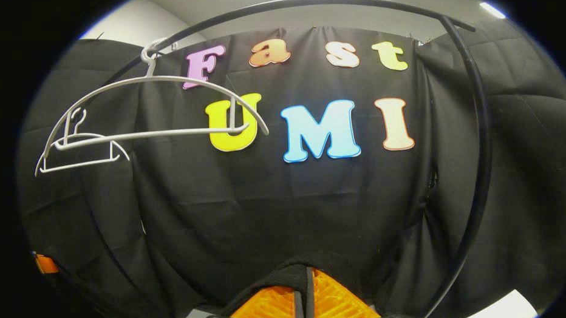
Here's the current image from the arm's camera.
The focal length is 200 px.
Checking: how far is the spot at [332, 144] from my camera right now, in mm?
813 mm
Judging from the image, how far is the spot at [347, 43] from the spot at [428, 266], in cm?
140.0 cm
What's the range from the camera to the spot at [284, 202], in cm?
79.4 cm
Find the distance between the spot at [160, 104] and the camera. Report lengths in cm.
99.0 cm
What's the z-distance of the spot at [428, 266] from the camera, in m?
0.563 m
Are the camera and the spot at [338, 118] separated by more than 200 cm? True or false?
False
